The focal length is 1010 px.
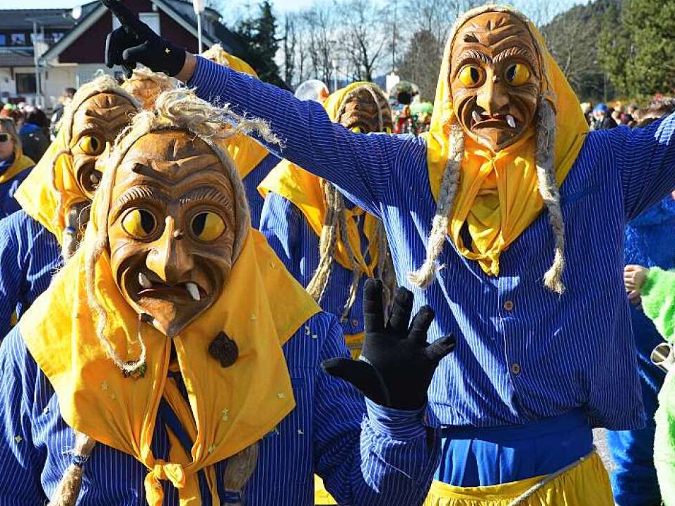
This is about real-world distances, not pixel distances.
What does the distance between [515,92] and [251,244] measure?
116 cm

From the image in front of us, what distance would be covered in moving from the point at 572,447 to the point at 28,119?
10645 mm

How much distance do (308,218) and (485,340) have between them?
7.05 feet

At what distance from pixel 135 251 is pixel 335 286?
2.74 m

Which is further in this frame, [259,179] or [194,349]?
[259,179]

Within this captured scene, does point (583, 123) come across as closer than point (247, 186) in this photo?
Yes

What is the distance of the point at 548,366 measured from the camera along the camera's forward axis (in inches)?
113

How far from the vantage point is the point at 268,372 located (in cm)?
216

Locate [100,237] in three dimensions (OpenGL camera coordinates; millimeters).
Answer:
(-518, 33, -2206)

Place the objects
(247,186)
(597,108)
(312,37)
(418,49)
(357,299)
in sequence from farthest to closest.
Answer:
(312,37), (418,49), (597,108), (247,186), (357,299)

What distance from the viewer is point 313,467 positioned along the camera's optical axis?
2.26 m

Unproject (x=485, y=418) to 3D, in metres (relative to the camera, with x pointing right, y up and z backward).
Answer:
(0.43, -0.49, -2.94)

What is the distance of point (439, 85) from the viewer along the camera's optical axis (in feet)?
10.7

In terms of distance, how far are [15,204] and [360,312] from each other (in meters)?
3.15

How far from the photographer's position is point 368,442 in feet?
6.72

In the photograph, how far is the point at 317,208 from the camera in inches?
194

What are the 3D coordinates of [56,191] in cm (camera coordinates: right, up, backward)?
(-113, 25, -405)

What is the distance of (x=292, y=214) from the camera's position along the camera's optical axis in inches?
193

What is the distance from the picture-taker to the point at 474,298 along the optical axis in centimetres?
294

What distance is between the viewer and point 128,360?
214cm

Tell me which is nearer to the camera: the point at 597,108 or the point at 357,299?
the point at 357,299

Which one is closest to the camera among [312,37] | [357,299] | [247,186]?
[357,299]

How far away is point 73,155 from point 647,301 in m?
2.25
